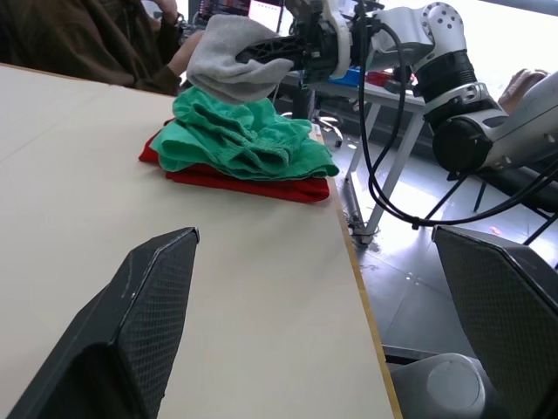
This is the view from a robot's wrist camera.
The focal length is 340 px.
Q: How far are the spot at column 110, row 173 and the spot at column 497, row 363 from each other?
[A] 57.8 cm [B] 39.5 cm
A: B
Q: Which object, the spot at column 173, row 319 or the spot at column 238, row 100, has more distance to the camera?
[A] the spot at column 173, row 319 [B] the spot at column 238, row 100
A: B
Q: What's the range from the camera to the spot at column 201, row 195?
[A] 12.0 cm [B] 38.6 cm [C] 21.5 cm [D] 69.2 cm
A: B
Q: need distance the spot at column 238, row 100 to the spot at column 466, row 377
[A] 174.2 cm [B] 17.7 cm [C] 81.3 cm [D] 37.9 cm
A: D
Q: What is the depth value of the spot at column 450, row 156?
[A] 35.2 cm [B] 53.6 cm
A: A
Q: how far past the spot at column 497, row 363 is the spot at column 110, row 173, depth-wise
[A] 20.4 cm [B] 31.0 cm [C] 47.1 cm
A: B
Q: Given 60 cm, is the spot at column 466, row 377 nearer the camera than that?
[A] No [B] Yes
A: B
